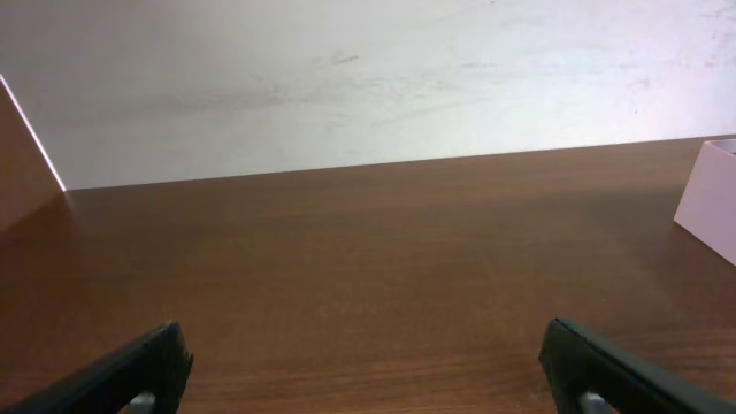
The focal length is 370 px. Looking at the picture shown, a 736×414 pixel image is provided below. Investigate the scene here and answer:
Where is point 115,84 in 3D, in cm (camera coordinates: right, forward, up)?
(-39.3, 57.2, 19.1)

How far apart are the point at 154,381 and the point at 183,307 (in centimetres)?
32.1

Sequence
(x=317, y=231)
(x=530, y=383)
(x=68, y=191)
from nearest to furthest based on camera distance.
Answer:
1. (x=530, y=383)
2. (x=317, y=231)
3. (x=68, y=191)

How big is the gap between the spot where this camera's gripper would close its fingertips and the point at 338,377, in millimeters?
211

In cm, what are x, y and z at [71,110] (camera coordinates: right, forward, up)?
(-47.8, 59.3, 15.6)

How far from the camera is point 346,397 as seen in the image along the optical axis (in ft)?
0.876

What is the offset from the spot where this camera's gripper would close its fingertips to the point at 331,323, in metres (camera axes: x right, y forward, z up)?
(-0.033, 0.235, -0.069)

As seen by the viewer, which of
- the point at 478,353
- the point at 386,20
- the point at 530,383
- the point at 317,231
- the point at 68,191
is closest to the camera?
the point at 530,383

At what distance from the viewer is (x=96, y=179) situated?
652 mm

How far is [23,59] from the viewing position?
55.6 cm

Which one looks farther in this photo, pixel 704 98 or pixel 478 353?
pixel 704 98

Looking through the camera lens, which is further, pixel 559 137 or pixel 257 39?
pixel 559 137

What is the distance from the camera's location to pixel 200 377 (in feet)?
0.959

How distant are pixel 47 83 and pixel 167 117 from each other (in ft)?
0.596

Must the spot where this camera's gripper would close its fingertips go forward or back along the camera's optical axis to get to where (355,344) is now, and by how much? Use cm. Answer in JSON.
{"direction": "forward", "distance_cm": 21.2}

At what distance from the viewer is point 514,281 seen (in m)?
0.354

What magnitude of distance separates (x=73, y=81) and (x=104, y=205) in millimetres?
196

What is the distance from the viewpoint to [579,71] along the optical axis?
0.559 metres

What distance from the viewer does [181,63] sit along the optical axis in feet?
1.826

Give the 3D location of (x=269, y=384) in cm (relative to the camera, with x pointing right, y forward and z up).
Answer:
(-7.6, 28.1, -13.4)

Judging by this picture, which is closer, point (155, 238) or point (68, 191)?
point (155, 238)

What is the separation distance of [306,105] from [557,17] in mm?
385

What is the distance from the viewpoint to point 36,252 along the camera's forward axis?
0.486m

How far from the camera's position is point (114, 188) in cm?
65.5

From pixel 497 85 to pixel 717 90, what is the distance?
1.118ft

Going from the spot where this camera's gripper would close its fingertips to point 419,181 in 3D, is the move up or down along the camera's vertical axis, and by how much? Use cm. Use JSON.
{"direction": "up", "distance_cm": 7.4}

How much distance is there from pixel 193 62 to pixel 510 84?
0.479 metres
